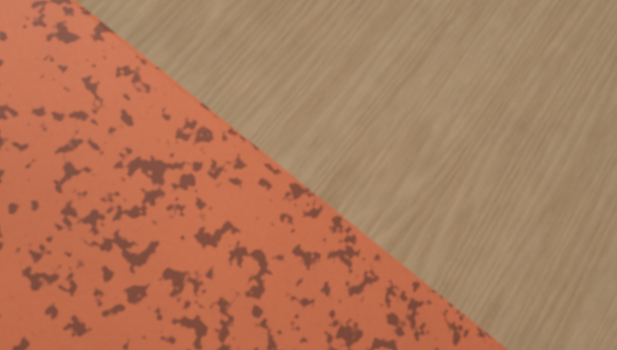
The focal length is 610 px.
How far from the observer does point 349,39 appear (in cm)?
123.5

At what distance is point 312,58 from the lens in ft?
3.961

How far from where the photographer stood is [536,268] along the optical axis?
1227 mm

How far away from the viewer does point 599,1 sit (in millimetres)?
1411

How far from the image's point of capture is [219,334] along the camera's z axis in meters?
0.189

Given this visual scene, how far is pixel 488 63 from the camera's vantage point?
1302 mm

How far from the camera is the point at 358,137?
1195 mm

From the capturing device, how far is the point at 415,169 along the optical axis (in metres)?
1.209

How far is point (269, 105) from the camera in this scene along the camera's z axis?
1.165 m
